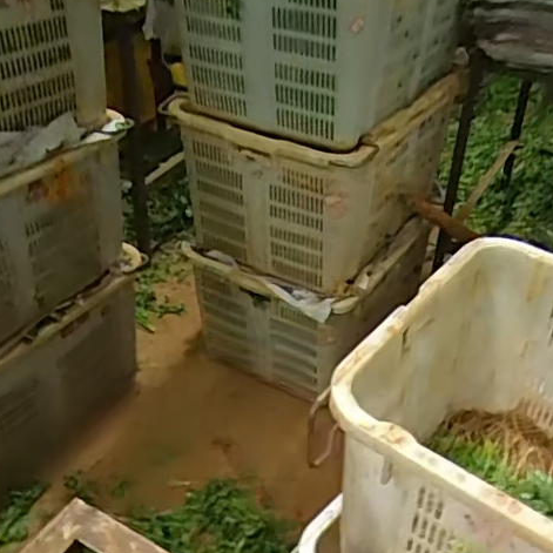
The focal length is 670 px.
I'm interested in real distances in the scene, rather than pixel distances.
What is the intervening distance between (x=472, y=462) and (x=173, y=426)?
33.05 inches

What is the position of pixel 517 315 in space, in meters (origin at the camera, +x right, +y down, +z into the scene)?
(0.385, 0.062, 1.041)

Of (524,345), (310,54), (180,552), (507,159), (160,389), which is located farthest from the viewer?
(507,159)

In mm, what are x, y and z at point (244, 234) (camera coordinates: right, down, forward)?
(-70, -95, 1497)

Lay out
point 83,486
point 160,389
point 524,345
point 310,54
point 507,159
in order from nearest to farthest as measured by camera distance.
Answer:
point 524,345, point 310,54, point 83,486, point 160,389, point 507,159

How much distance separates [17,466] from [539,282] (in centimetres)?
112.2

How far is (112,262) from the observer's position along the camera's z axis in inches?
59.35

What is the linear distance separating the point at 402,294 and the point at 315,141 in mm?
592

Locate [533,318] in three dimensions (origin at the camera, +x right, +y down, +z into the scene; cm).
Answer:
(40.8, 6.7, 103.1)

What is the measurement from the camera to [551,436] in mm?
1093

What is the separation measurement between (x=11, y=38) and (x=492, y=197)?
6.149ft

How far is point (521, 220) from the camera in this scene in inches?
95.66

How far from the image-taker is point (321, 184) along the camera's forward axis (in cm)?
132.1

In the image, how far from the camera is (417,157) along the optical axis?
1.569 metres

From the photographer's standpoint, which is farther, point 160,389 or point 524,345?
point 160,389

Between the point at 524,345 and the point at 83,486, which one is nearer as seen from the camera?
the point at 524,345

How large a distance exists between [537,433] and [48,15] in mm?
1099

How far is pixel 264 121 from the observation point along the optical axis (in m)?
1.302

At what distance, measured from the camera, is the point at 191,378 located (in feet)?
5.585

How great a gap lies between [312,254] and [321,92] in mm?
370

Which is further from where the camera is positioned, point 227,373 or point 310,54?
point 227,373

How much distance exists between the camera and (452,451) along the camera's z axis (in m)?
1.017

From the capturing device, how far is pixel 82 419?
155.2cm
